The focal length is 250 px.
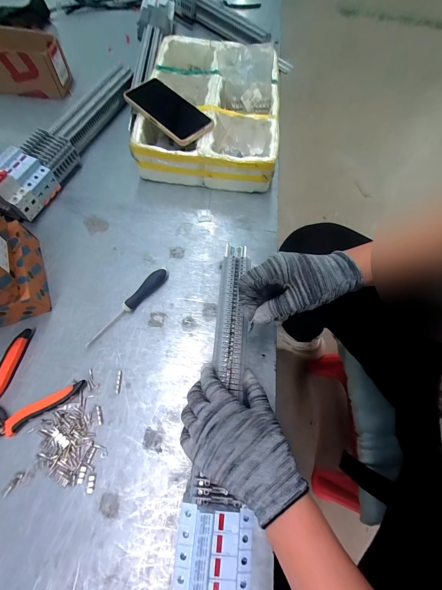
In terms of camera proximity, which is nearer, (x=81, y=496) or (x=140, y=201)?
(x=81, y=496)

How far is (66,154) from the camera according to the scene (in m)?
0.45

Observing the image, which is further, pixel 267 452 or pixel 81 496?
pixel 81 496

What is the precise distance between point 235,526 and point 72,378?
26.9cm

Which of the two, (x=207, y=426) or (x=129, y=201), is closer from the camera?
(x=207, y=426)

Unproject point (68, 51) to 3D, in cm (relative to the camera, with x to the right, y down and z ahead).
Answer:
(-41.5, -66.1, 68.9)

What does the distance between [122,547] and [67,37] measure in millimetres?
1101

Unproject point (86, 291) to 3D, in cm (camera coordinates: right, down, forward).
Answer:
(-21.5, -0.6, 40.6)

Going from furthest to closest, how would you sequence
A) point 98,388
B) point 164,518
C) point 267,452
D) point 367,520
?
point 367,520 > point 98,388 > point 164,518 > point 267,452

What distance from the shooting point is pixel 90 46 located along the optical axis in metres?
0.67

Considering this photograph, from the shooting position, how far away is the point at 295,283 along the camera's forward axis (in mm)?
274

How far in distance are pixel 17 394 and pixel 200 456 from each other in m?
0.27

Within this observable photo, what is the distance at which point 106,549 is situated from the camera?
0.29m

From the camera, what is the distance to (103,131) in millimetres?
523

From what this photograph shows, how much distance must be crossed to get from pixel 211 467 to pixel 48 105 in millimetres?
736

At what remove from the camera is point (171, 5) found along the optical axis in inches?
25.60

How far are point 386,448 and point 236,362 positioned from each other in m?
0.32

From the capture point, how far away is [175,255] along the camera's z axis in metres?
0.43

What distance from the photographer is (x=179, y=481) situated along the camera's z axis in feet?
1.04

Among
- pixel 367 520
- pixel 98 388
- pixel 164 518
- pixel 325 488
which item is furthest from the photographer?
pixel 325 488

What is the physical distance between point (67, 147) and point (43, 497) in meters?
0.53

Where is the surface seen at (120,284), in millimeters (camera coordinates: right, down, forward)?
(-162, -17, 410)

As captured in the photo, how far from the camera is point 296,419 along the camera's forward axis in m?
0.74
